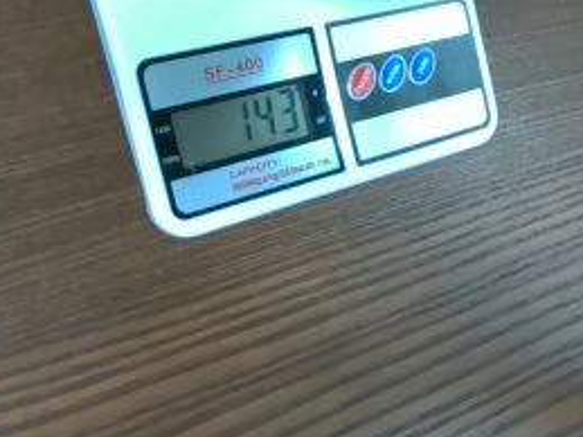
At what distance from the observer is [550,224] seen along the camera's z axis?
0.330 metres

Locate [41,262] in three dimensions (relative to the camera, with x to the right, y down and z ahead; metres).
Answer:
(-0.082, 0.014, 0.249)

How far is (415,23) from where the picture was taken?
285mm

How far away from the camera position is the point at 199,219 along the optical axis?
25.4 centimetres

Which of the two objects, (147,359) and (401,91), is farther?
(401,91)

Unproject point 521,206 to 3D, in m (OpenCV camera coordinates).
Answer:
(0.103, -0.006, 0.324)

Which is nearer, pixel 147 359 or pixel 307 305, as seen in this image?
pixel 147 359

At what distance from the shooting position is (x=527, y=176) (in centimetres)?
32.7

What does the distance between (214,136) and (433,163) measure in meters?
0.102

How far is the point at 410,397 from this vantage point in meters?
0.297

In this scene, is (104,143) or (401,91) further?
(401,91)

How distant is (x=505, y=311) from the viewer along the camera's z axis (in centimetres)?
31.7

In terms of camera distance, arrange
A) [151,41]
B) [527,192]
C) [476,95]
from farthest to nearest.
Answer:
[527,192], [476,95], [151,41]

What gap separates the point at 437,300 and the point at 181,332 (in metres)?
0.107

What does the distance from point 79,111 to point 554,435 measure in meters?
0.240

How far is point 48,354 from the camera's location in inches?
9.81

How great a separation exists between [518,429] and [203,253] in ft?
0.516

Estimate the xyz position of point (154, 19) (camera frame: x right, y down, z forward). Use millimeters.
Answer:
(-46, -67, 245)

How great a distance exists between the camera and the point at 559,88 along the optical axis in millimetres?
337

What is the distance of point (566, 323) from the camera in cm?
32.9

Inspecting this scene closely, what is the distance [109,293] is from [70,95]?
70 mm

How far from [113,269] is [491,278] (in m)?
0.159

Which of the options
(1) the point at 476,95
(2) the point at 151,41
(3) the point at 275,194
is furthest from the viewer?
(1) the point at 476,95
